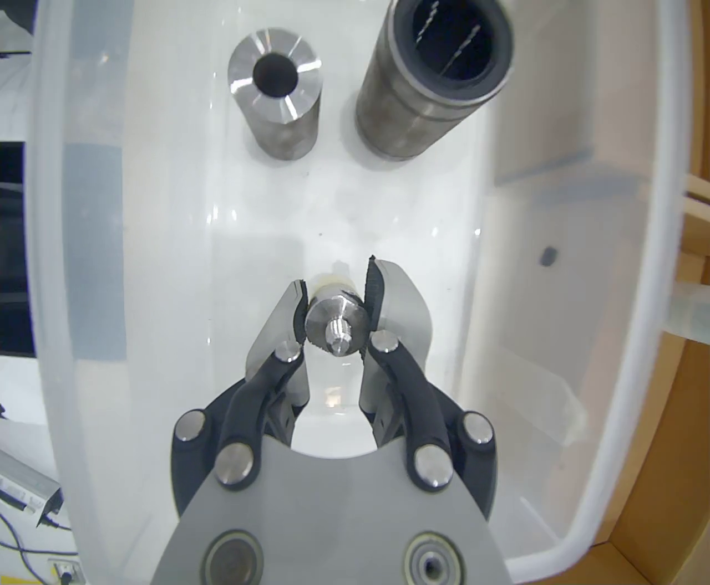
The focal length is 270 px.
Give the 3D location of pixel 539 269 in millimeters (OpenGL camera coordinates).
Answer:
(98, 6, -129)

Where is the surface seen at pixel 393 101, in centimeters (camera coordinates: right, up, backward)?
(1.9, 7.3, -10.5)

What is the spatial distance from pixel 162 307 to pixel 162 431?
0.294 ft

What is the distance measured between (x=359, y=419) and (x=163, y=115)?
0.228 metres

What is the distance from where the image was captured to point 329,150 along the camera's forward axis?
6.22 inches

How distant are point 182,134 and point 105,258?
8.7 cm

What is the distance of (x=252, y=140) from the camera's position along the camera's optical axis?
0.501 feet

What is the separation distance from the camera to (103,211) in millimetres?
149

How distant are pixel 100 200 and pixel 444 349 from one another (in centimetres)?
23.6

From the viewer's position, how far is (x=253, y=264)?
0.164m

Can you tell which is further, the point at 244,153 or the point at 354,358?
the point at 354,358

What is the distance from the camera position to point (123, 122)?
14.3 centimetres

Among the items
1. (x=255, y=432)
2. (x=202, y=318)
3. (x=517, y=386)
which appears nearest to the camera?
(x=255, y=432)

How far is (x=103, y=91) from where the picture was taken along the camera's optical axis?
0.138 m

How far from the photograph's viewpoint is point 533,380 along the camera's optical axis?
0.130 metres

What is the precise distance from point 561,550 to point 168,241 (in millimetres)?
251

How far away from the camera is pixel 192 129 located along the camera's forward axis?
14.8 centimetres

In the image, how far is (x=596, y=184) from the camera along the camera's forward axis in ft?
0.334

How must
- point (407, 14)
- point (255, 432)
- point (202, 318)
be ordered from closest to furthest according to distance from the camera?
point (255, 432), point (407, 14), point (202, 318)

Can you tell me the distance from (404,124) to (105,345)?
21.4 centimetres

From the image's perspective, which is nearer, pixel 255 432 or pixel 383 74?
pixel 255 432

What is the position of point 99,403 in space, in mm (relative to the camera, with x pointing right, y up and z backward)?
(-164, -82, -167)

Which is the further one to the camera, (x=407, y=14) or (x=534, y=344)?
(x=534, y=344)
